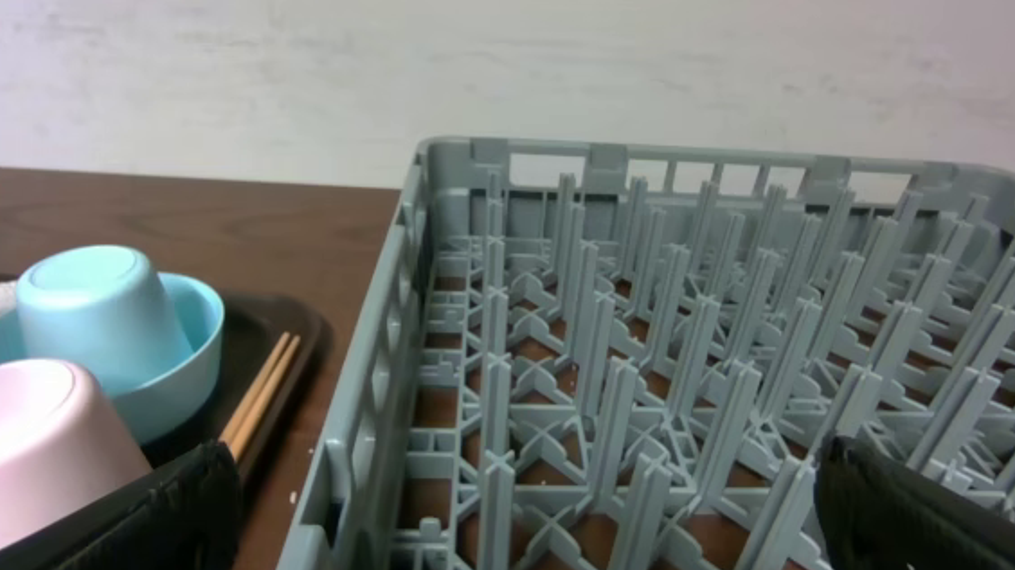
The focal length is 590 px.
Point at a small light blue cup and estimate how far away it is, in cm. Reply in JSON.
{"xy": [94, 308], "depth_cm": 26.5}
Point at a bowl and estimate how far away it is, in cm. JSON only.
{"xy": [162, 403], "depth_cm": 28.6}
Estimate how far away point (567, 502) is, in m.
0.268
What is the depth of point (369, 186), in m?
0.606
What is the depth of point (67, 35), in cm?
53.7
